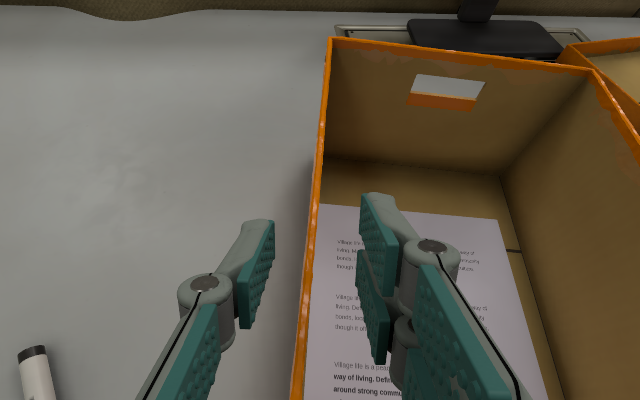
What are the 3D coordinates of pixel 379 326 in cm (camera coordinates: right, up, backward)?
(1.8, -3.9, -10.3)

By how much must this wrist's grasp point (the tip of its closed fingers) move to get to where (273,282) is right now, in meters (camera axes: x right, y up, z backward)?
(-0.044, -0.058, -0.196)

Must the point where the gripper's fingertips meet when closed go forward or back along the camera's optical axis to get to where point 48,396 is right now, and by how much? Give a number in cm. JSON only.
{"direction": "forward", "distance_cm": 12.0}

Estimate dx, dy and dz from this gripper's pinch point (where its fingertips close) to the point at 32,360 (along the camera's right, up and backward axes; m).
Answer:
(-0.222, -0.101, -0.129)

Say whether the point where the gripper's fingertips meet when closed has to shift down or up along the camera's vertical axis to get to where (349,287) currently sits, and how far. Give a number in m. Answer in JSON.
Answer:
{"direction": "down", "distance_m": 0.062}

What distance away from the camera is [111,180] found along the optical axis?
0.37m

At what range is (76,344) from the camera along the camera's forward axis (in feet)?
0.92

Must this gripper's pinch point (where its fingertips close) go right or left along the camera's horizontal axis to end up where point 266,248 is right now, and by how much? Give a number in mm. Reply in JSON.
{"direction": "left", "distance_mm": 18}

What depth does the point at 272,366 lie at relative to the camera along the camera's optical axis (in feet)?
0.93

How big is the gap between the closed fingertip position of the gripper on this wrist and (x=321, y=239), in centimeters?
22.3

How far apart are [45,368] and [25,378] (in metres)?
0.01

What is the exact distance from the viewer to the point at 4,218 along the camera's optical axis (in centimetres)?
33.7

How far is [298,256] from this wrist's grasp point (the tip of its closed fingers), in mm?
217

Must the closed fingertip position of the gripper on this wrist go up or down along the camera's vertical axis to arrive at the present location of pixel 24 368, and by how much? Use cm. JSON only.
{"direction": "down", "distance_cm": 10.6}

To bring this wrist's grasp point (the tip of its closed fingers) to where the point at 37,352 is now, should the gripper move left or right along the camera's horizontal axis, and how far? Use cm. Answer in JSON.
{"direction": "left", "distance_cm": 22.2}

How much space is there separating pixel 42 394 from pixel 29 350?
1.46 inches

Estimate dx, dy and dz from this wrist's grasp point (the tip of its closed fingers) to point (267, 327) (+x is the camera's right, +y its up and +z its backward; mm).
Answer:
(-46, -93, -173)

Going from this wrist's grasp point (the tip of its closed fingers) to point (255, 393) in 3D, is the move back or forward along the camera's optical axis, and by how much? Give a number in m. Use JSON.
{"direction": "forward", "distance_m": 0.143}

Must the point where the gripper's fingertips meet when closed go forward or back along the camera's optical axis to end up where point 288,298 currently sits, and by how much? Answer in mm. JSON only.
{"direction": "forward", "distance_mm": 189}
